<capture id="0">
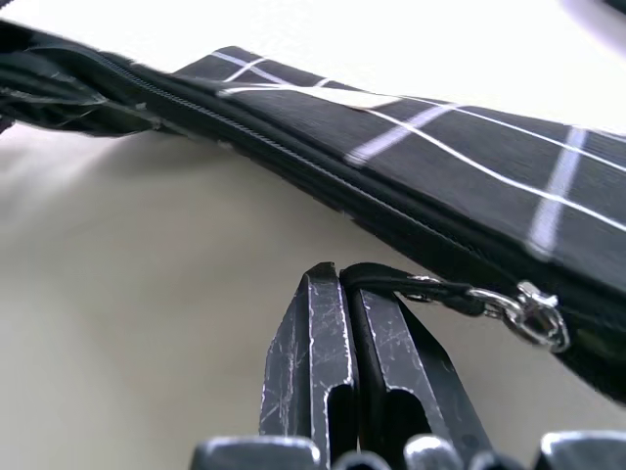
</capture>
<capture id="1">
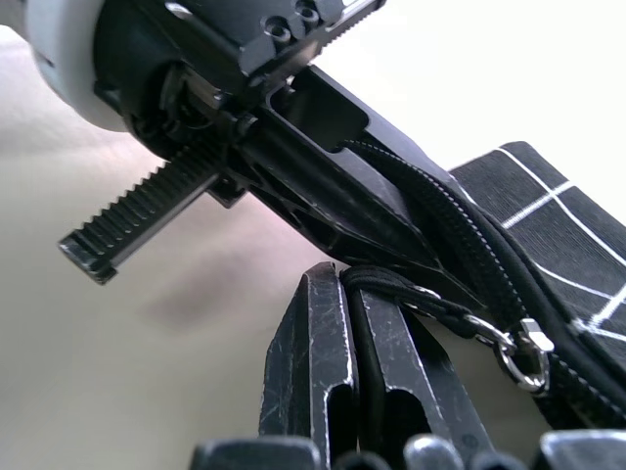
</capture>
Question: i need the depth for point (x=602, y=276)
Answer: about 0.116 m

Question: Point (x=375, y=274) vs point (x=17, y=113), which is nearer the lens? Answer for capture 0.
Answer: point (x=375, y=274)

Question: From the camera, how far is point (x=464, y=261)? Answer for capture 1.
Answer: about 0.080 m

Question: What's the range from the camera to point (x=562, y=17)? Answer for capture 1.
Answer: about 0.231 m

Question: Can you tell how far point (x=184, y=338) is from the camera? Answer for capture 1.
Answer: about 0.119 m

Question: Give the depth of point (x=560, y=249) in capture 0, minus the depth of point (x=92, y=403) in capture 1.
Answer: -0.037 m

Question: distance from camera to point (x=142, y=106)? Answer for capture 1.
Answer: about 0.086 m

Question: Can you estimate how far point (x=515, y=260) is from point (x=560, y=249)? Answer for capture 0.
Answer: about 0.010 m

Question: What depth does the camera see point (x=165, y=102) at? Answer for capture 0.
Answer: about 0.114 m

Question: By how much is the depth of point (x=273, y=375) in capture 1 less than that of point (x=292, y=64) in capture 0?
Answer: 0.134 m

